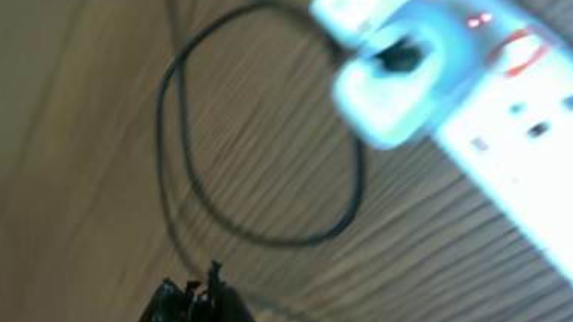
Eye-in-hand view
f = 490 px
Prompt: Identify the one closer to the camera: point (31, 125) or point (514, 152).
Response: point (514, 152)

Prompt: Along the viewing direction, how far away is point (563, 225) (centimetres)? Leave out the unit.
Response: 23.6

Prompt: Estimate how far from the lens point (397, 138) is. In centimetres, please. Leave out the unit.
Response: 24.8

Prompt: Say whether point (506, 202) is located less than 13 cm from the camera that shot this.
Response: no

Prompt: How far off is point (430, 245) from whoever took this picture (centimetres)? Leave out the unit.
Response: 30.2

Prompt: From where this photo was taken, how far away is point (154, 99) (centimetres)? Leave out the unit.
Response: 44.4

